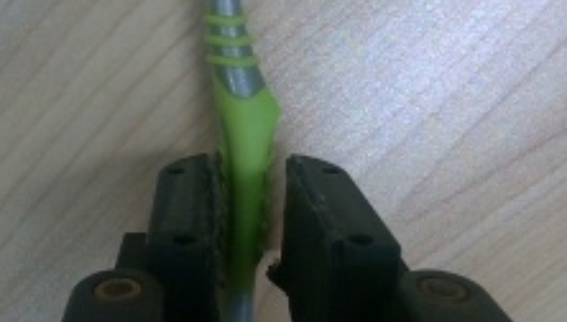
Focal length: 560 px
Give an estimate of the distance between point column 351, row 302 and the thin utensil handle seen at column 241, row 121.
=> 3.3 cm
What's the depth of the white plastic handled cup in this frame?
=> no white plastic handled cup visible
